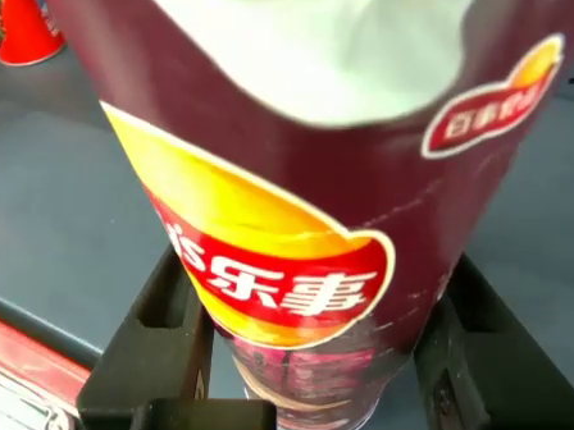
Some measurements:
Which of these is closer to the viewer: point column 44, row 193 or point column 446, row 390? Point column 446, row 390 sits closer.
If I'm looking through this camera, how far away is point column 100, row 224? It's 25.5cm away.
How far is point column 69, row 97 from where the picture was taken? Point column 69, row 97 sits about 33.4cm away.
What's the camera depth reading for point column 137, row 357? It's about 7.5cm away.
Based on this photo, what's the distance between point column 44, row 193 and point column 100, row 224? I'd say 5.3cm.
